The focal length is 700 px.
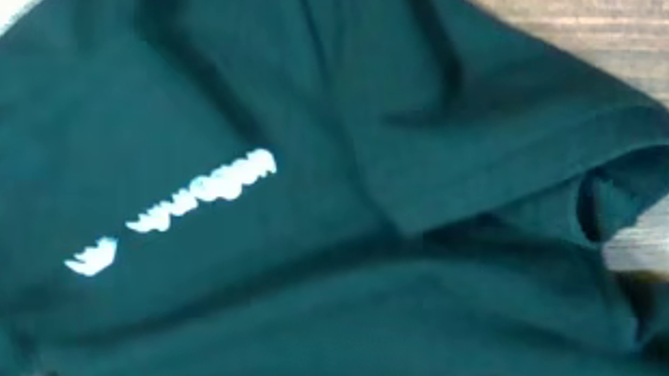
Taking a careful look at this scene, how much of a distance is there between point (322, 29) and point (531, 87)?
8.0 cm

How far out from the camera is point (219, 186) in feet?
0.907

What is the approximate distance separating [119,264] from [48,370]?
0.173 ft

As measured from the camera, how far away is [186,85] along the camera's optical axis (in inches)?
10.89

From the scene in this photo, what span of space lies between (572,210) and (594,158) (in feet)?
0.070

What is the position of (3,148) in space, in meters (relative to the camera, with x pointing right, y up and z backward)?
(-0.140, 0.017, -0.285)

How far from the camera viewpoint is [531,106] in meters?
0.243

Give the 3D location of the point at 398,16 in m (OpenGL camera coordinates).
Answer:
(0.023, 0.063, -0.256)

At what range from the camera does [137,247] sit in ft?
0.917

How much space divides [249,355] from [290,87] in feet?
0.346

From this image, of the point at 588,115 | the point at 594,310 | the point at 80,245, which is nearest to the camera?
the point at 588,115

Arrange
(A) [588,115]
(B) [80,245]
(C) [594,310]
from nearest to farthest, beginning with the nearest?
(A) [588,115] → (C) [594,310] → (B) [80,245]

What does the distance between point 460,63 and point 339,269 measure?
0.293 ft

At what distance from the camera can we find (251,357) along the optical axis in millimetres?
274

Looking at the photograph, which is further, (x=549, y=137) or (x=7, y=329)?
(x=7, y=329)

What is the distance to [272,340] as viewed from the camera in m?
0.273

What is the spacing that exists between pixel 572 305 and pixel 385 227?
7.2 centimetres

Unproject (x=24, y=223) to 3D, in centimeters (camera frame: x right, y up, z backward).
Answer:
(-13.0, -1.5, -28.4)

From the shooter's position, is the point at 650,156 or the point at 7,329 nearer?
the point at 650,156

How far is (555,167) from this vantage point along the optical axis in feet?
0.766

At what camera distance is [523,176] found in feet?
0.776

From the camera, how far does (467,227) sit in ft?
0.876
